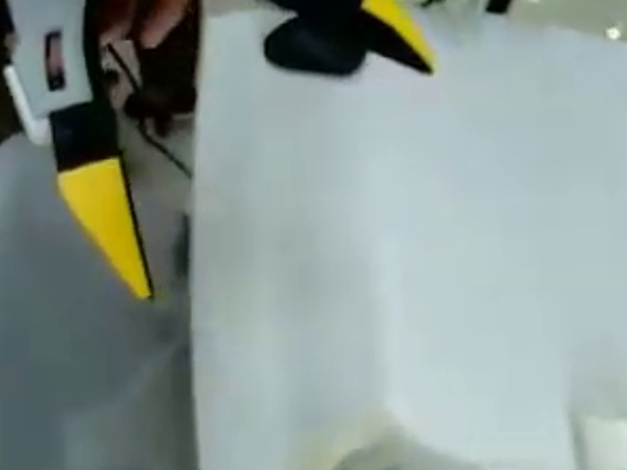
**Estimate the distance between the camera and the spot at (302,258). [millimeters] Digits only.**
377

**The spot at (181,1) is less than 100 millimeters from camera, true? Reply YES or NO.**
NO.

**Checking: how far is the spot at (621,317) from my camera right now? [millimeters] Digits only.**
371

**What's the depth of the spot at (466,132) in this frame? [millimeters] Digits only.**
427

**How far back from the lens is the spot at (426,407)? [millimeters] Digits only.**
339

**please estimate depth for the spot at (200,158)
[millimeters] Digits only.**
406

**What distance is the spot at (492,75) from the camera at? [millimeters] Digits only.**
460

